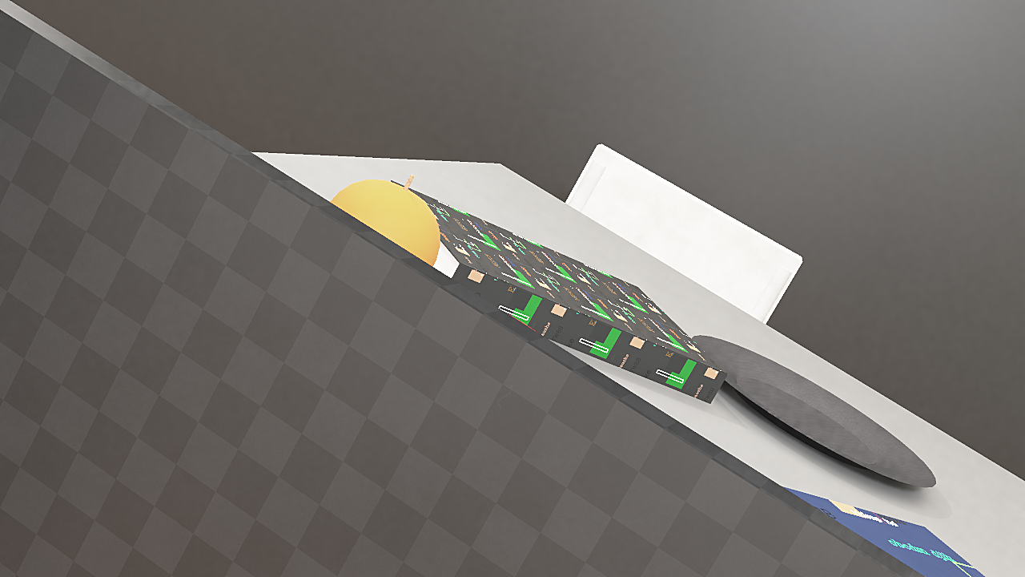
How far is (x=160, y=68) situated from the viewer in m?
4.305

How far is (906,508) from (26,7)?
11.470ft

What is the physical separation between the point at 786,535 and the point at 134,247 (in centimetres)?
23.9

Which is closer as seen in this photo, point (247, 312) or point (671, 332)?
point (247, 312)

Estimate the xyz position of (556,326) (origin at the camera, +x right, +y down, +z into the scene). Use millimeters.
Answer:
(31, 27, 1217)

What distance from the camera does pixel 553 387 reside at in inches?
21.52

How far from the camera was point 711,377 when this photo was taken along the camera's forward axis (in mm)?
1283

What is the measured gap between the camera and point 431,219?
106.1 cm

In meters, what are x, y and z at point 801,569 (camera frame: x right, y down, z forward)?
(0.088, 0.085, 0.525)

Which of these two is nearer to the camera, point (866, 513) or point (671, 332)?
point (866, 513)

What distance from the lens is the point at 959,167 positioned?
13.265 feet

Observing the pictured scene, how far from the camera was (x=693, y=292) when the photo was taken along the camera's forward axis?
5.627 feet

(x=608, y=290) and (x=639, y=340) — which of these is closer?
(x=639, y=340)

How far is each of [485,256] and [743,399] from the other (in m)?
0.264

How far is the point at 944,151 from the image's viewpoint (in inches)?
159.18

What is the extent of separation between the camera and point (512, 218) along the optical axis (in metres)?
1.578

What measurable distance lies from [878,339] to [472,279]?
3089 millimetres
